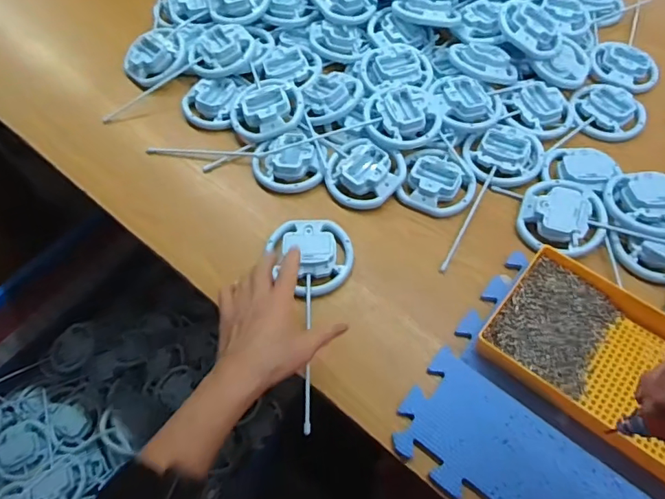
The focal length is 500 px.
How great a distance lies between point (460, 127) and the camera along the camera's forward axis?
69.3 cm

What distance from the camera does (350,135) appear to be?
700 millimetres

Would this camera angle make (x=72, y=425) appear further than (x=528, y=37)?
Yes

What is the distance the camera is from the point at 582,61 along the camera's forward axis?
77.9 centimetres

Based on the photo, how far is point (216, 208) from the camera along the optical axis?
0.664 m

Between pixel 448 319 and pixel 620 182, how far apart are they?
0.302 m

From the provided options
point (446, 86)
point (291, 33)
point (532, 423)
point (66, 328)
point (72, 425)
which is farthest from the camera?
point (66, 328)

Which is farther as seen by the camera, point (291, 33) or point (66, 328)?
point (66, 328)

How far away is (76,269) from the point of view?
1.137 m

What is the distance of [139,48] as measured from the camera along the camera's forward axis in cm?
78.5

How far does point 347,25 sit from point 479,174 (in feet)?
1.062

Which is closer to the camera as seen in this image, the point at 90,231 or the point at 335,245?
the point at 335,245

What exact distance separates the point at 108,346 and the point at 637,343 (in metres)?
0.998

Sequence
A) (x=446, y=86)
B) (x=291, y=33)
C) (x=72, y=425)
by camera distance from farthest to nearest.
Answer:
(x=72, y=425)
(x=291, y=33)
(x=446, y=86)

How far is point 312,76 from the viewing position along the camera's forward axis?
744 millimetres

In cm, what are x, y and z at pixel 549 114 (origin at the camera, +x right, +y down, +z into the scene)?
(30.7, -19.1, 70.9)

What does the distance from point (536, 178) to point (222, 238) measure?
0.430 m

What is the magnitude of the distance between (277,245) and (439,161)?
24.6cm

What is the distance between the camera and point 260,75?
0.761 metres

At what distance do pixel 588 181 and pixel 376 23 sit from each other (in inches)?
15.72

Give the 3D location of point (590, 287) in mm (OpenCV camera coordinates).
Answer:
(288, 43, 559)

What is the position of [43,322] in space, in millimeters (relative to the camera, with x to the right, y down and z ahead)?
(-633, 159, 1098)

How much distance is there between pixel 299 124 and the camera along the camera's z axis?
0.696 metres
